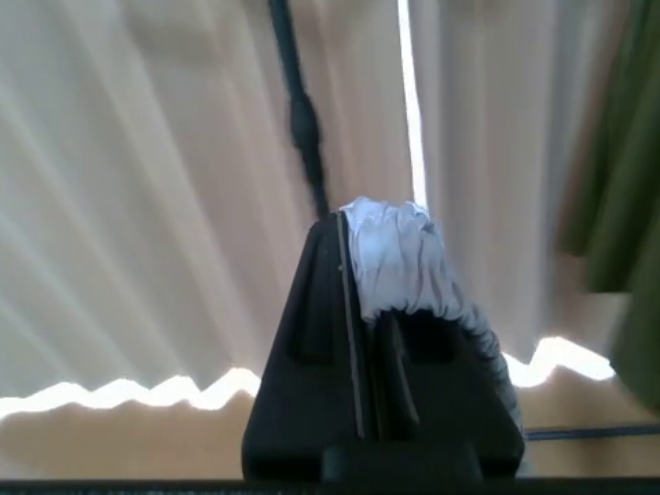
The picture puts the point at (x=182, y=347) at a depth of 42.4 inches.
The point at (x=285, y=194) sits 30.9 inches from the camera.
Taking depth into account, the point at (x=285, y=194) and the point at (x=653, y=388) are 24.7 inches apart.
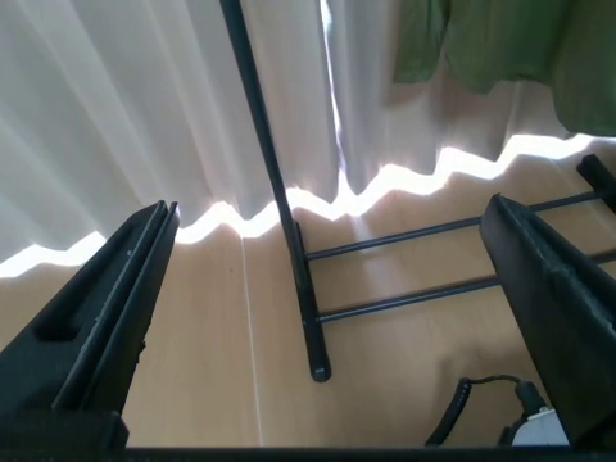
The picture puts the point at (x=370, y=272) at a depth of 37.8 inches.
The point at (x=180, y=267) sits 40.7 inches from the camera.
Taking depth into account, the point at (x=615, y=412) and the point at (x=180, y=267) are 39.9 inches apart.
